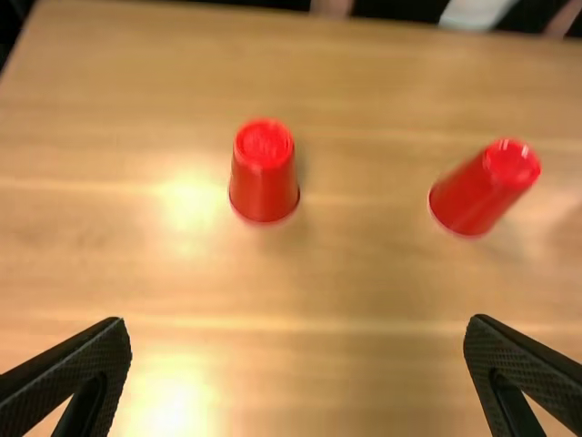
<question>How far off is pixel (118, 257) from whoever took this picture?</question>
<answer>Somewhere near 41.7 cm.</answer>
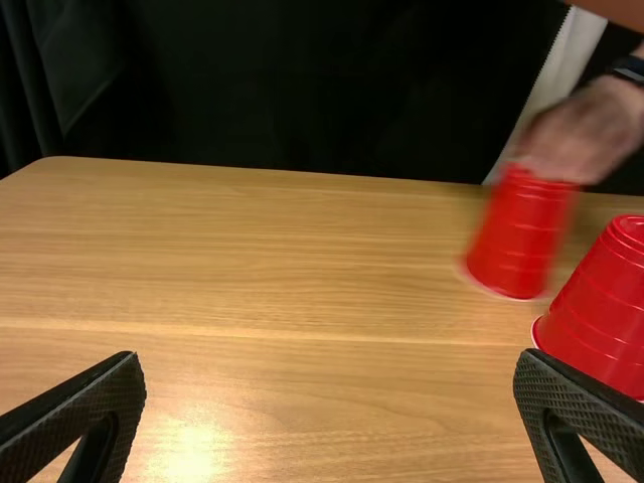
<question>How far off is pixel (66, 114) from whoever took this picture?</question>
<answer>Somewhere near 64.6 cm.</answer>
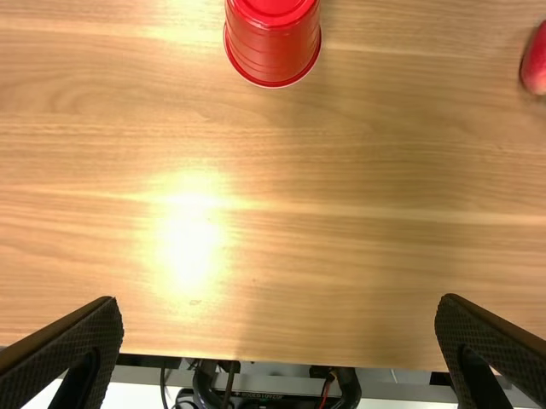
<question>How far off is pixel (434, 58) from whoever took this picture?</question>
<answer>Somewhere near 32.9 cm.</answer>
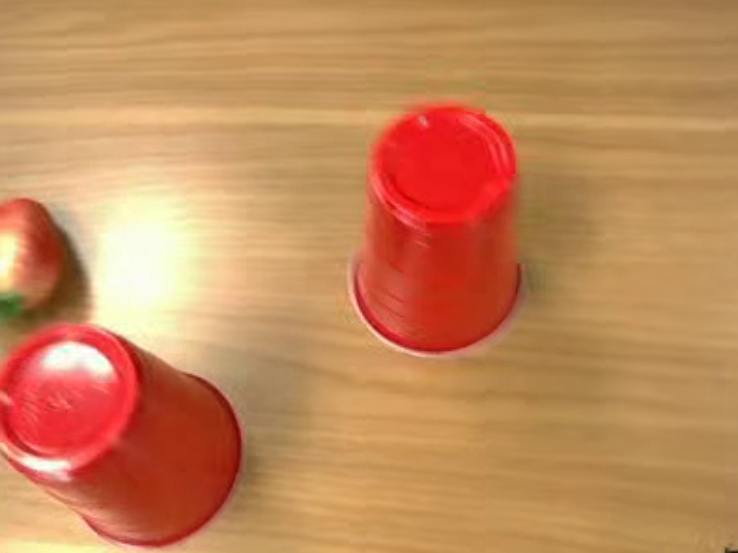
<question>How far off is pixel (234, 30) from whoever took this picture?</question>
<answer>Somewhere near 50.4 cm.</answer>
